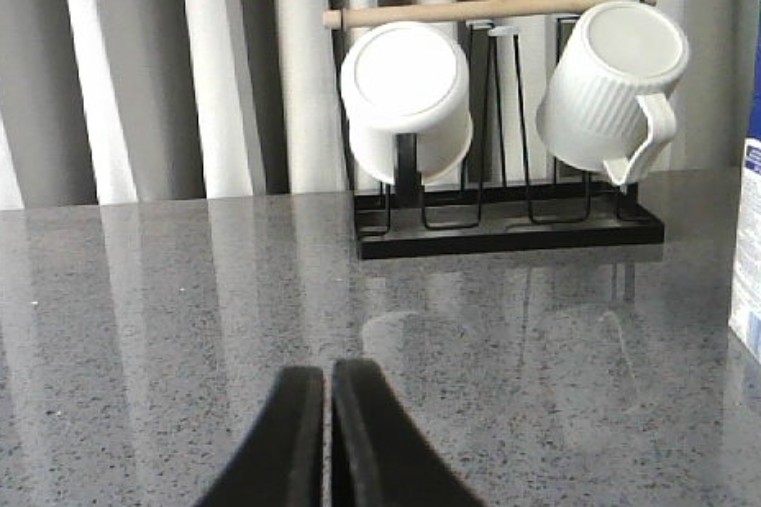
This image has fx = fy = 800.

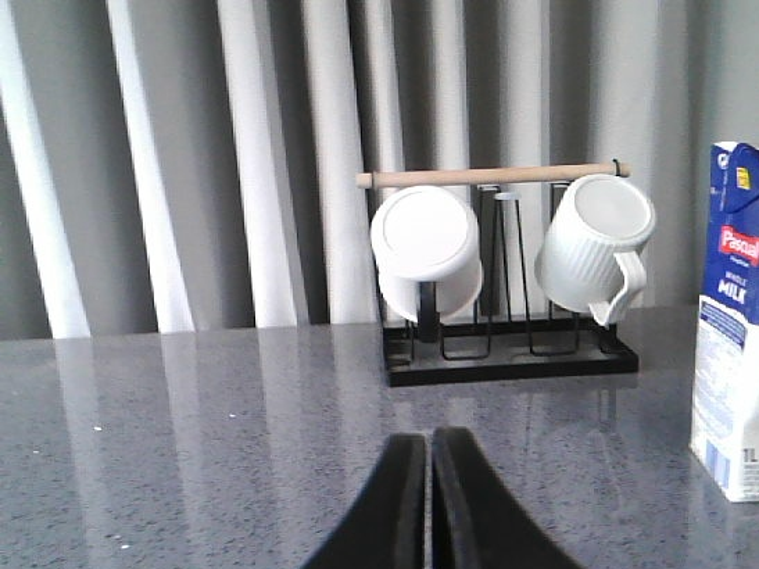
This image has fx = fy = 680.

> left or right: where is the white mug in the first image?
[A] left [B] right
[B]
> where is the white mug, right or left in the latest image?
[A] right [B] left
[A]
